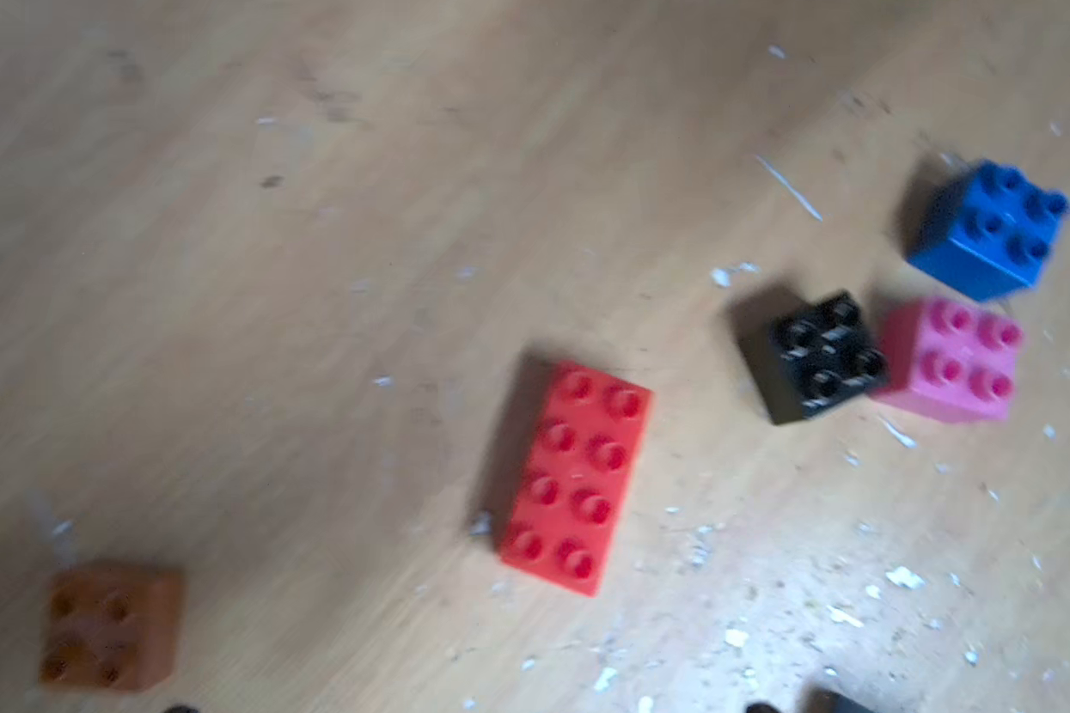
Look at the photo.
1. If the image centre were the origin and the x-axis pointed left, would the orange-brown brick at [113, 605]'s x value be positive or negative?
Positive
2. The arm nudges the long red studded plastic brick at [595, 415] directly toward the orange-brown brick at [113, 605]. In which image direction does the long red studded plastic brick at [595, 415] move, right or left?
Left
